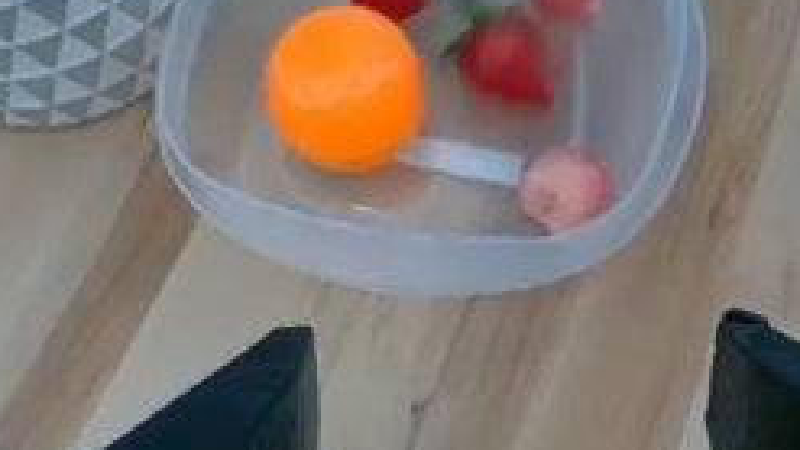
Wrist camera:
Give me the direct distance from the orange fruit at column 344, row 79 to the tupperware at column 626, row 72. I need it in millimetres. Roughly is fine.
Around 110 millimeters.

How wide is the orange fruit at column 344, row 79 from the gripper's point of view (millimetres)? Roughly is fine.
Around 51 millimeters.

